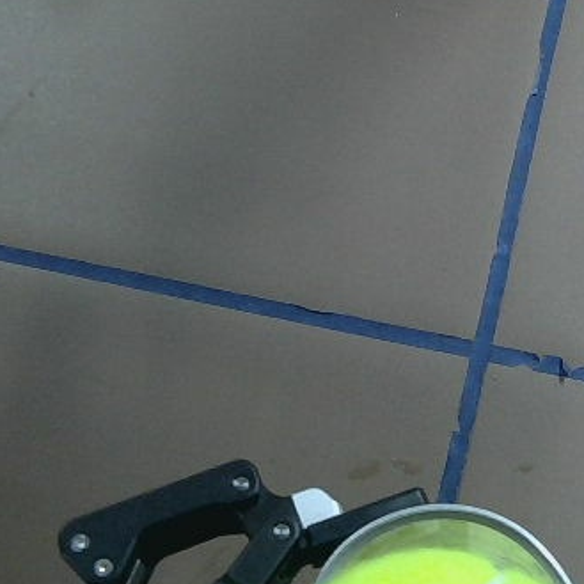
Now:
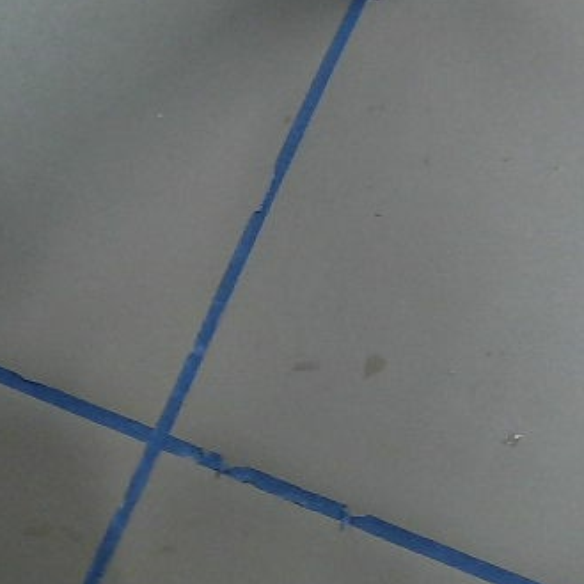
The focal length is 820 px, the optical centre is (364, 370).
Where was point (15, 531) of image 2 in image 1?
[339, 476]
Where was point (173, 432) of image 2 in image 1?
[497, 341]
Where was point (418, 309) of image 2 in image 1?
out of view
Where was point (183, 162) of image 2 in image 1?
[436, 57]
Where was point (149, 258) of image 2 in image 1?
[423, 162]
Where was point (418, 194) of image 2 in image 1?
out of view
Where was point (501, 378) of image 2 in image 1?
out of view
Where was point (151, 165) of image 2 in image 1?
[401, 67]
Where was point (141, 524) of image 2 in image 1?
[485, 446]
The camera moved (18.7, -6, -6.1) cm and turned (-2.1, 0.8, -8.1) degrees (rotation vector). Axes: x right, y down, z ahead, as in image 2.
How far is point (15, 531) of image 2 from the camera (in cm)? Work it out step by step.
In image 1: (339, 476)
Lens distortion: small
Corrected for the turn = (339, 476) rotated by (2.1, -0.8, 8.1) degrees = (315, 440)
Parallax in x = 315 - 15 = 300 px
Pixels from centre = 315 - 364 = -49 px
Depth = (focal length × move right - pixels from centre × move ahead) / parallax = (820 × 18.7 - (-49) × (-6.1)) / 300 = (15334 - 298.9) / 300 = 15035.1 / 300 = 50.1 cm
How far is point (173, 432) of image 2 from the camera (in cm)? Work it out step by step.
In image 1: (497, 341)
Lens distortion: small
Corrected for the turn = (497, 341) rotated by (2.1, -0.8, 8.1) degrees = (490, 329)
Parallax in x = 490 - 173 = 317 px
Pixels from centre = 490 - 364 = 126 px
Depth = (focal length × move right - pixels from centre × move ahead) / parallax = (820 × 18.7 - 126 × (-6.1)) / 317 = (15334 - (-768.6)) / 317 = 16102.6 / 317 = 50.8 cm
